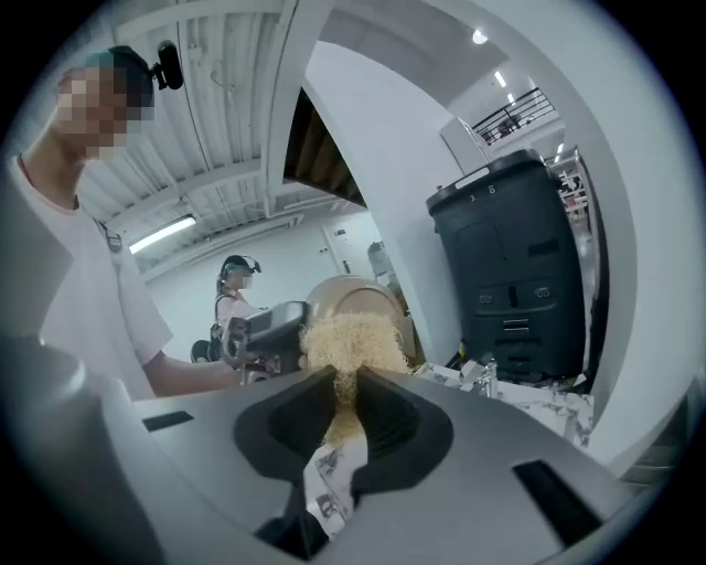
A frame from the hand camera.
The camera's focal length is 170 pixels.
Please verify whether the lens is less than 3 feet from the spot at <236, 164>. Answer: no
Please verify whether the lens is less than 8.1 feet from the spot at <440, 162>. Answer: yes
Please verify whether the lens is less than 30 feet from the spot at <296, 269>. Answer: yes
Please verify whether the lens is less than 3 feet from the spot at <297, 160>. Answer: no
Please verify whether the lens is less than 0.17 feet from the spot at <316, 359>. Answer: no
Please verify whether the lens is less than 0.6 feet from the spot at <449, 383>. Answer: no
